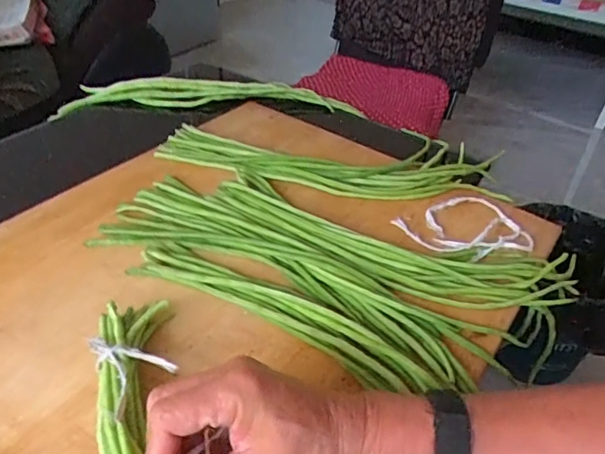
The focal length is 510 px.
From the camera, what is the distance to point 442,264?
1.722ft

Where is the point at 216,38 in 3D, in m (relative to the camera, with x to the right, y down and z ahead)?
(-0.399, -0.871, 2.352)

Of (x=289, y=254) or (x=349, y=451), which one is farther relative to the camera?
(x=289, y=254)

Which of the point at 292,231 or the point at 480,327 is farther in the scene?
the point at 292,231

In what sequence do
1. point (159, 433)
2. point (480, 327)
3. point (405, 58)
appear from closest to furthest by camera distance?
1. point (159, 433)
2. point (480, 327)
3. point (405, 58)

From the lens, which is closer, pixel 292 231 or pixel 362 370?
pixel 362 370

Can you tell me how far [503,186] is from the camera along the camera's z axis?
174.1 centimetres

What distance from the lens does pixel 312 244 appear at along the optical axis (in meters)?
0.534

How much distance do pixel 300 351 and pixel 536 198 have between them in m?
1.666

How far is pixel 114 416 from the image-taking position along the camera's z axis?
0.352m

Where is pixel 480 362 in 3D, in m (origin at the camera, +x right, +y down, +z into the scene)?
(0.158, 0.121, 0.454)

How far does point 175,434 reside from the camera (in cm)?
29.3

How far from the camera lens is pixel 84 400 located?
1.314ft

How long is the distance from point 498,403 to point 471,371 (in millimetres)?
128

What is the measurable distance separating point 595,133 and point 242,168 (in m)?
1.925

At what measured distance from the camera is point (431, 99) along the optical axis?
1.276 m

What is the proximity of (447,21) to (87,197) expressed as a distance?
1139 millimetres

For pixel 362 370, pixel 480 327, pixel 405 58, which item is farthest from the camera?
pixel 405 58

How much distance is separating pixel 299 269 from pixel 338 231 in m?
0.068

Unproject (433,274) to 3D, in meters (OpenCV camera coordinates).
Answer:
(0.133, 0.048, 0.516)

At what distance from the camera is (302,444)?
300 millimetres

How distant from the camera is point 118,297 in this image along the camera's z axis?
48.8cm

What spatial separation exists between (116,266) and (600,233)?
88.6cm
